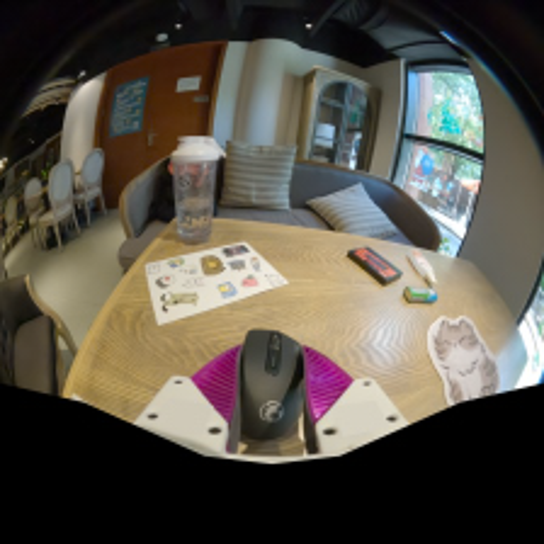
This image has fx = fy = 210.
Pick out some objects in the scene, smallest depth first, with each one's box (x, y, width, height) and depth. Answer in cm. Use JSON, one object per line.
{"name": "clear plastic water bottle", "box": [170, 136, 53, 109], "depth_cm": 32.9}
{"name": "white sticker sheet", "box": [146, 243, 143, 82], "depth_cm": 33.2}
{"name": "cat-shaped sticker", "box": [155, 274, 20, 15], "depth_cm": 33.2}
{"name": "green battery", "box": [403, 287, 34, 17], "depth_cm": 35.8}
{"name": "black and red box", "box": [347, 248, 56, 36], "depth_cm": 44.5}
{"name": "striped pillow", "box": [219, 141, 77, 68], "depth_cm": 118.3}
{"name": "striped pillow", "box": [306, 185, 92, 53], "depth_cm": 119.6}
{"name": "gray sofa", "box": [119, 158, 321, 114], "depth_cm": 129.4}
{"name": "wooden cabinet", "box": [296, 68, 83, 102], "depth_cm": 171.5}

